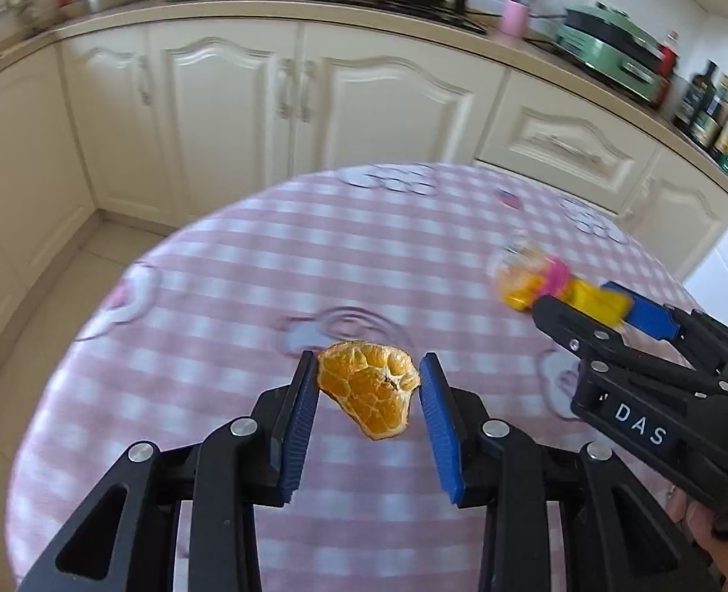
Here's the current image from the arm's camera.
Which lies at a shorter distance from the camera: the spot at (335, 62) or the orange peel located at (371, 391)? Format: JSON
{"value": "orange peel located at (371, 391)"}
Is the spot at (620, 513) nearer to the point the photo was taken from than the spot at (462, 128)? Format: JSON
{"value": true}
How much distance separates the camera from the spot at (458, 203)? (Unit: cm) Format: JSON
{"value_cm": 25.3}
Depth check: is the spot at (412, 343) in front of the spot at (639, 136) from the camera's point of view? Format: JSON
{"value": true}
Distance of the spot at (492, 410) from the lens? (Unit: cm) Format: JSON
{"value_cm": 15.8}
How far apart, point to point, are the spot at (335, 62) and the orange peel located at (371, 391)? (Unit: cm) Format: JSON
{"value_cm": 66.7}
